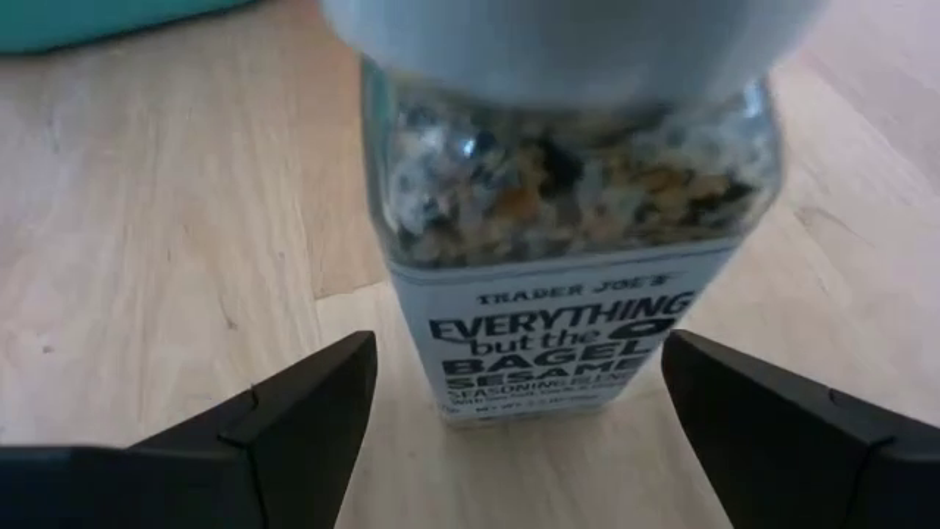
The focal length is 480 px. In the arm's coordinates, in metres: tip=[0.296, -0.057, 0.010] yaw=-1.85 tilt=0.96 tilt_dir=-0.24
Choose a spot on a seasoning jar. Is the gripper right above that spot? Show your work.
Seasoning jar: pixel (566, 221)
Going straight down, the gripper lands at: (517, 367)
Offset right in the image ≈ 0.003 m
Offset up in the image ≈ -0.014 m (measured parallel to the ground, though from here the point appears above the landing spot)
Image right, in the arm's axes = (cos(yaw), sin(yaw)) = (cos(-1.85), sin(-1.85)) = (-0.276, -0.961)
Image up, in the arm's axes = (-sin(yaw), cos(yaw)) = (0.961, -0.276)
Move = offset right * image right + offset up * image up = 0.003 * (-0.276, -0.961) + (-0.014) * (0.961, -0.276) = (-0.014, 0.001) m
Target = tip + move = (0.296, -0.057) + (-0.014, 0.001) = (0.282, -0.056) m
Distance to move = sqrt((-0.014)^2 + 0.001^2) = 0.014 m
Lined up (within 0.02 m)? 0.014 < 0.02, so yes
